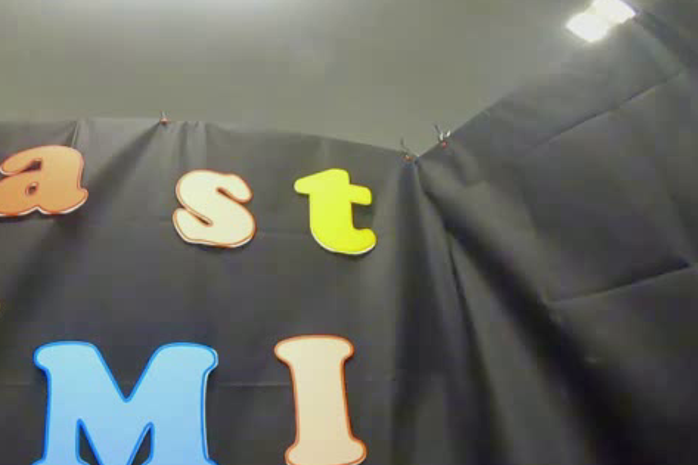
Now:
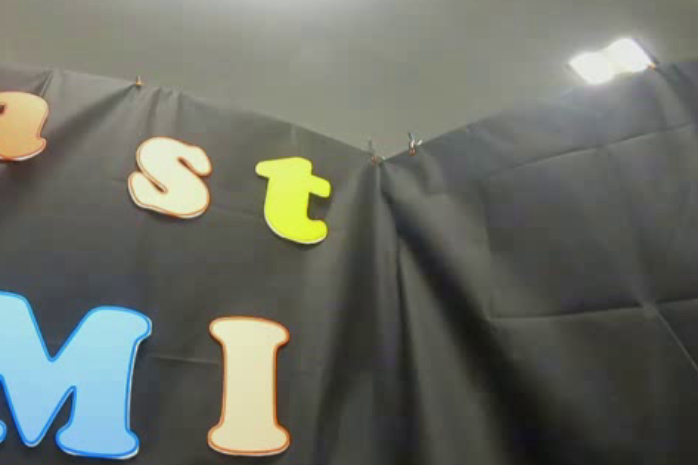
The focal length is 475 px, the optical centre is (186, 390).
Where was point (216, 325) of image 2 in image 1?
[280, 347]
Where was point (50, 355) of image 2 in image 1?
[125, 395]
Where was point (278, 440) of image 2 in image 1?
[354, 452]
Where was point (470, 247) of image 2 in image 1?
[515, 232]
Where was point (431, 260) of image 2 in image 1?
[482, 252]
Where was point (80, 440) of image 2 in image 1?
out of view
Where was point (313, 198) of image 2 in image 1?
[356, 207]
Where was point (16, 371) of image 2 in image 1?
[94, 414]
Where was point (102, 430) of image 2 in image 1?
[182, 461]
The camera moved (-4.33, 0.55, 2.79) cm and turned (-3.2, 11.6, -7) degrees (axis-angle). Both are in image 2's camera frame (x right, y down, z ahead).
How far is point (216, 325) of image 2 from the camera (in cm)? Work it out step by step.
Same point in image 1: (280, 347)
Lens distortion: too large to triangulate
Estimated depth ≈ 84.4 cm
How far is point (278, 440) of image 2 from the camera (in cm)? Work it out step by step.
Same point in image 1: (354, 452)
Lens distortion: too large to triangulate
Estimated depth ≈ 84.2 cm
